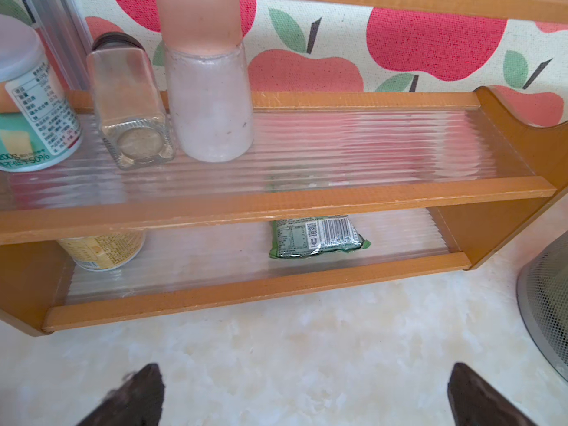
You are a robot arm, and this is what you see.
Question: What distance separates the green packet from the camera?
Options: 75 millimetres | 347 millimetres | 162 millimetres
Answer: 347 millimetres

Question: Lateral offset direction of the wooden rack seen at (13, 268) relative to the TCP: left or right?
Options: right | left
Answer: left

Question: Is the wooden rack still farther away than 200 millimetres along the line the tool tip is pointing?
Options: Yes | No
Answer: No

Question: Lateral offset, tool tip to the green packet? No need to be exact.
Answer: Left: 6 millimetres

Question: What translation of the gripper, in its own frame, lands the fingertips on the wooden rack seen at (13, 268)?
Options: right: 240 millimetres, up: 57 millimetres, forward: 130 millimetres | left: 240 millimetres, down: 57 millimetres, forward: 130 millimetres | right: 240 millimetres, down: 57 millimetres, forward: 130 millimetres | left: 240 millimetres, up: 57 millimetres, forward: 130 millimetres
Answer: left: 240 millimetres, down: 57 millimetres, forward: 130 millimetres

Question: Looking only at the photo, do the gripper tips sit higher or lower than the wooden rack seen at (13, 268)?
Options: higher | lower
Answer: lower

